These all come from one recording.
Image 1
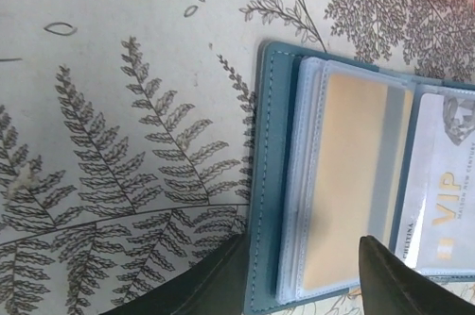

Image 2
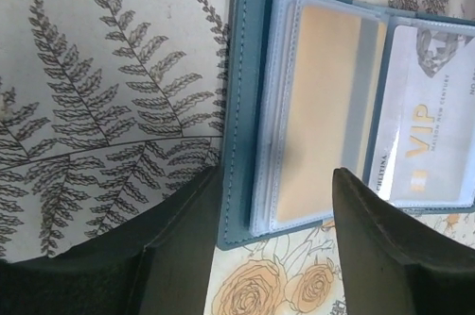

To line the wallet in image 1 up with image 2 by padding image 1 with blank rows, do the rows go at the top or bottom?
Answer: Bottom
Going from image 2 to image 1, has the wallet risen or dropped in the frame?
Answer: Dropped
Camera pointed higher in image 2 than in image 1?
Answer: No
